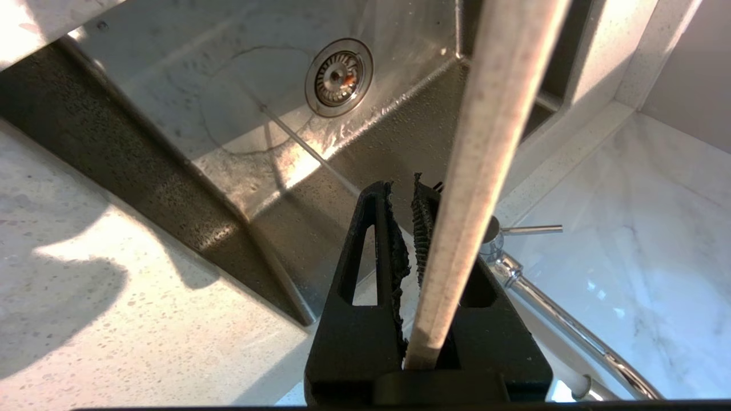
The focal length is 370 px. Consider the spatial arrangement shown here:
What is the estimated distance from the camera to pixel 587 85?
548mm

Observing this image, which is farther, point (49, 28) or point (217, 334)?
point (217, 334)

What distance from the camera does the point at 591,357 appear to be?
441 mm

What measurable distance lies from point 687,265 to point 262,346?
58.7cm

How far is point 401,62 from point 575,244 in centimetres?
39.4

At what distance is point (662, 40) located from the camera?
0.554 metres

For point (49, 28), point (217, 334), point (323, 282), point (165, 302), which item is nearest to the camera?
point (49, 28)

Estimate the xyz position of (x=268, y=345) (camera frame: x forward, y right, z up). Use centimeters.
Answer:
(39.6, -10.6, -15.1)

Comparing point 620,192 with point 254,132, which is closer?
point 254,132

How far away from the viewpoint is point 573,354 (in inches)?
18.11

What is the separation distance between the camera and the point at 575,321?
1.482 ft

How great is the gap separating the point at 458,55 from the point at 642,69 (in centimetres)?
30.4

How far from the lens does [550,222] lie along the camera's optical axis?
1.920 feet

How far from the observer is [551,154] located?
24.81 inches

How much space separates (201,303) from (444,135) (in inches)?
17.21

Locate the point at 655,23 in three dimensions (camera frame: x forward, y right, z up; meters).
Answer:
(0.547, 0.440, 0.277)

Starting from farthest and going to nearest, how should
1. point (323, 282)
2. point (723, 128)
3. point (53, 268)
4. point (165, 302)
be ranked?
1. point (723, 128)
2. point (323, 282)
3. point (165, 302)
4. point (53, 268)

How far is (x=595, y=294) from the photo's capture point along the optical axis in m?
0.517

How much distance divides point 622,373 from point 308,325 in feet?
1.219

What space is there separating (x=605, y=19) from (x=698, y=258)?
0.362 meters

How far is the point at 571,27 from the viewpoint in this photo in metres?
0.474

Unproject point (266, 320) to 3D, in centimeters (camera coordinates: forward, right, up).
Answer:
(36.5, -9.9, -11.5)

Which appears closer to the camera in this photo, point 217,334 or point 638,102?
point 217,334
